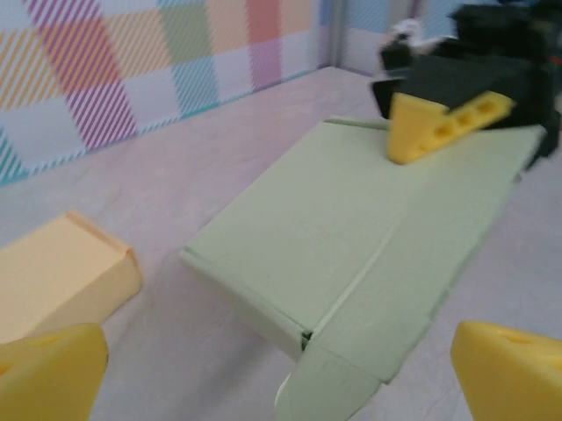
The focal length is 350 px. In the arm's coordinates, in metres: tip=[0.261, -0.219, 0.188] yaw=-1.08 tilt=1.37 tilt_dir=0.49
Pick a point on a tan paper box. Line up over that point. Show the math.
Tan paper box: pixel (67, 274)
Where the gripper would land: (280, 413)
Gap right in the picture ≈ -0.174 m
Gap up in the picture ≈ 0.142 m
Picture right, in the arm's axes = (cos(yaw), sin(yaw)) = (cos(-1.08), sin(-1.08)) = (0.471, -0.882)
Picture up, in the arm's axes = (-sin(yaw), cos(yaw)) = (0.882, 0.471)
Move = gap right * picture right + gap up * picture up = -0.174 * (0.471, -0.882) + 0.142 * (0.882, 0.471) = (0.043, 0.220) m
New position = tip + move = (0.261, -0.219) + (0.043, 0.220) = (0.304, 0.001) m
Length of the move = sqrt(0.043^2 + 0.220^2) = 0.224 m
Lined up to begin with (within 0.02 m)? 0.224 >= 0.02, so no
